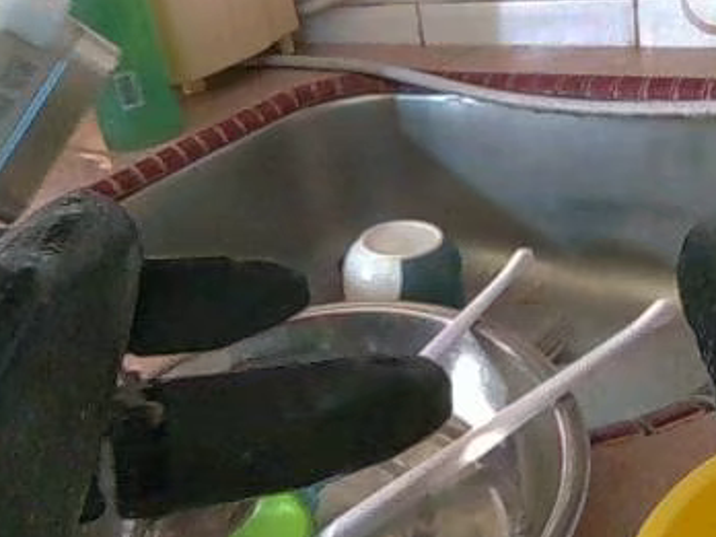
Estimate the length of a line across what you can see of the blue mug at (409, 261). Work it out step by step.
Physical span ~ 7.1 cm
Edges: (347, 257), (460, 266)
Apparent span = sqrt((460 - 347)**2 + (266 - 257)**2) = 113 px
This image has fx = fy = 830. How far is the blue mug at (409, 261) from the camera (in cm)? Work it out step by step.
Depth = focal length * physical span / apparent span = 830 * 7.1 / 113 = 52.2 cm
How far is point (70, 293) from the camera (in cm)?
7.9
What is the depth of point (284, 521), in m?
0.212
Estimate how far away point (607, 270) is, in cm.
56.4
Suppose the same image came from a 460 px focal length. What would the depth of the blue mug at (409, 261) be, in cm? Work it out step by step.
Depth = focal length * physical span / apparent span = 460 * 7.1 / 113 = 28.9 cm
